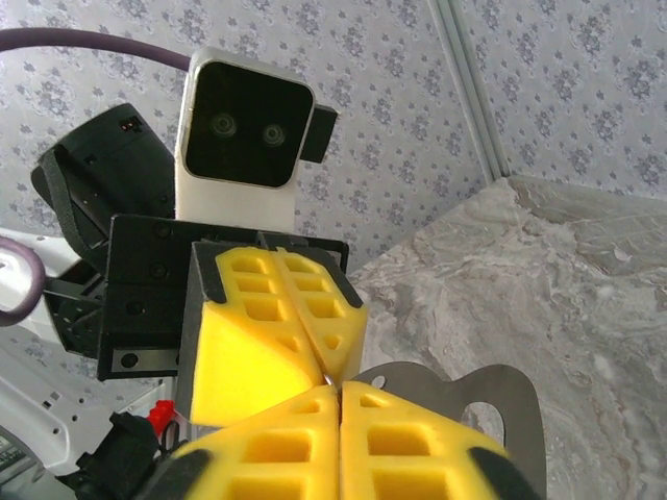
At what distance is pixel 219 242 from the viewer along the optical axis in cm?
15.2

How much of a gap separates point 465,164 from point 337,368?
83.0 centimetres

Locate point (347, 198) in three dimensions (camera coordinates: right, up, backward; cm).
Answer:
(2.5, 10.1, -79.1)

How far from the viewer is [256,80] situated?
0.475 ft

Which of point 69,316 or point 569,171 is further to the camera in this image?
point 569,171

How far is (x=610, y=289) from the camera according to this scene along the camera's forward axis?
1.550 feet

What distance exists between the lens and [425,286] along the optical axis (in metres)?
0.637

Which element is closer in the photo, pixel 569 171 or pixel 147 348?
pixel 147 348

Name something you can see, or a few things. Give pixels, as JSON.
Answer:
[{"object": "keyring", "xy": [326, 377]}]

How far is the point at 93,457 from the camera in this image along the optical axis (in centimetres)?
40.9

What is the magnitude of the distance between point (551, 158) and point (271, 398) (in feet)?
2.544

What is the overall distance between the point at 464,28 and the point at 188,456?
843 millimetres

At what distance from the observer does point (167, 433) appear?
0.617m

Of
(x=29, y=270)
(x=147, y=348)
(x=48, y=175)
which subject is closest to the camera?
(x=147, y=348)

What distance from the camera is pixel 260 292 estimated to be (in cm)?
12.5

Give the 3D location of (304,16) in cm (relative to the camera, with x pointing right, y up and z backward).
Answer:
(-5.0, 39.0, -67.2)

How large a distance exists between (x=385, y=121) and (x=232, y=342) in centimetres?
73.0

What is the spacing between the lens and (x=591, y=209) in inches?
23.93
